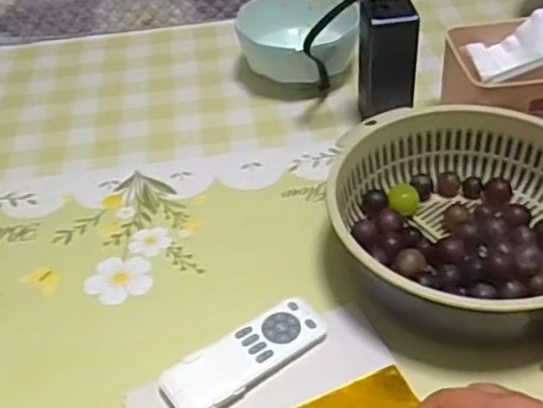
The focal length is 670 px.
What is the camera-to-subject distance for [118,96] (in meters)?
0.79

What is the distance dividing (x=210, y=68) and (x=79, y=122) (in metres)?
0.17

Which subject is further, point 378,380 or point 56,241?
point 56,241

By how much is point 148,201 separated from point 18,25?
840 mm

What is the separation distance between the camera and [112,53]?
87.5cm

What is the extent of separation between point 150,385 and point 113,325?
75 mm

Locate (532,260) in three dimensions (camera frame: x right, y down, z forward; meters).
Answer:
(0.198, 0.042, 0.505)

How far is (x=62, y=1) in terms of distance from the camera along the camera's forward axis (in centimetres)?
129.7

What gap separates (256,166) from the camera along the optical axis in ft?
2.25

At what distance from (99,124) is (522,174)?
1.475 ft

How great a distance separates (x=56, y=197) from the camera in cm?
67.1

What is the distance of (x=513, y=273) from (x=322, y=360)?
160mm

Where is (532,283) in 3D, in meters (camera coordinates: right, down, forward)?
(0.200, 0.061, 0.509)

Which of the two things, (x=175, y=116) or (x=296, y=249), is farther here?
(x=175, y=116)

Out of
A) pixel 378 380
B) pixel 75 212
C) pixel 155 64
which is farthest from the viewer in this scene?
pixel 155 64

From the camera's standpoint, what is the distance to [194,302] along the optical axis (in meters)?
0.56

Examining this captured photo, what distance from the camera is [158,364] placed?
0.53 meters

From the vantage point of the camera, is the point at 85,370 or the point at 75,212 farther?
the point at 75,212

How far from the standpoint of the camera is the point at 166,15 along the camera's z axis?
1328mm

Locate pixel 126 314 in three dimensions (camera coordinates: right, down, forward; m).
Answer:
(-0.119, 0.091, 0.557)

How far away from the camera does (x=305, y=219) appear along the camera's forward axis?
24.24 inches

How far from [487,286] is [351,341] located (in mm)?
112

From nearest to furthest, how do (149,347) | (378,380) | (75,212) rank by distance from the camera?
1. (378,380)
2. (149,347)
3. (75,212)
